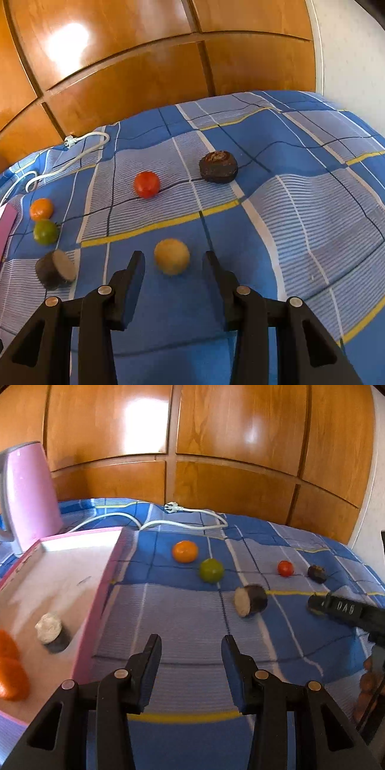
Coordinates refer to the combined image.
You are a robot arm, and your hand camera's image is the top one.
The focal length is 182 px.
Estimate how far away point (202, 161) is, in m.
0.19
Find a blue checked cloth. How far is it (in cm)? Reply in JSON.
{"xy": [310, 221], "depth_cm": 12.1}
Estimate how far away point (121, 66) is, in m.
0.30
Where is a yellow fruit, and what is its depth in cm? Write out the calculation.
Location: (172, 256)
Edges: (153, 257), (190, 257)
Size in the image = 190 - 153 = 37 px
Actual size ≈ 2.6 cm
Distance = focal length × actual size / size in the image = 182 × 2.6 / 37 = 12.8 cm
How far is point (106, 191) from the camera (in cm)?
22.2
